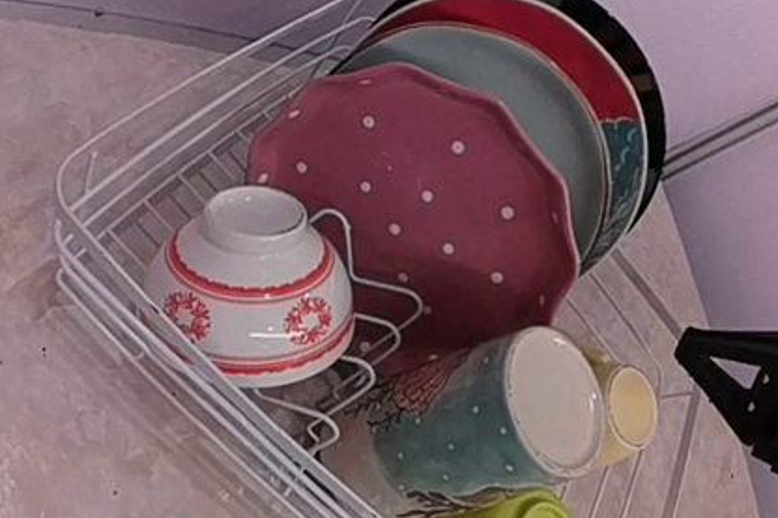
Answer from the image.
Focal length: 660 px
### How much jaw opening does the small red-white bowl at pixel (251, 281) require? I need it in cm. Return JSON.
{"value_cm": 9.3}

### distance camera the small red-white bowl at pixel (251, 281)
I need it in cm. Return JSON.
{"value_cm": 27.5}

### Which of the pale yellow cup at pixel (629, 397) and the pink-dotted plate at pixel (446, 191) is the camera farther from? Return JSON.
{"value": "pale yellow cup"}

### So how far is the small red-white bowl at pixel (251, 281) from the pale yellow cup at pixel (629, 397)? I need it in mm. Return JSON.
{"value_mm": 255}

